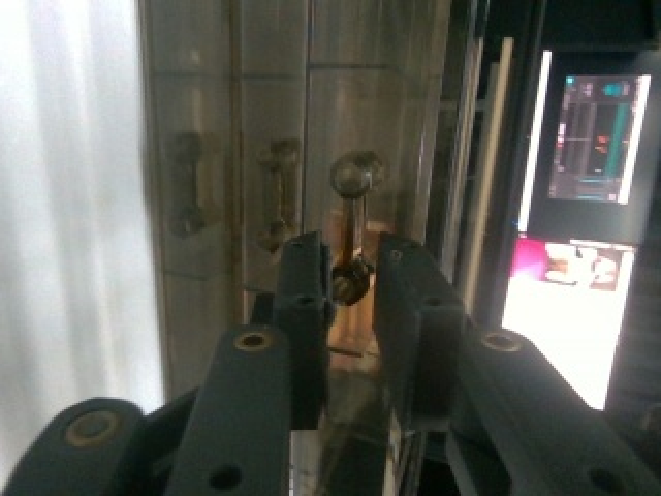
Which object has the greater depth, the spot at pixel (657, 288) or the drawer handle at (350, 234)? the spot at pixel (657, 288)
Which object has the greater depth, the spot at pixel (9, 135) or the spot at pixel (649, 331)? the spot at pixel (649, 331)
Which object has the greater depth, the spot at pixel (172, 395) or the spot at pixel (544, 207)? the spot at pixel (544, 207)
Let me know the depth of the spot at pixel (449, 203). about 11.2 centimeters
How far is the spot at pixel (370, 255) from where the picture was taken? about 11.9 centimeters
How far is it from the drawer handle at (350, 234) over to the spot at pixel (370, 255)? about 0.8 centimeters
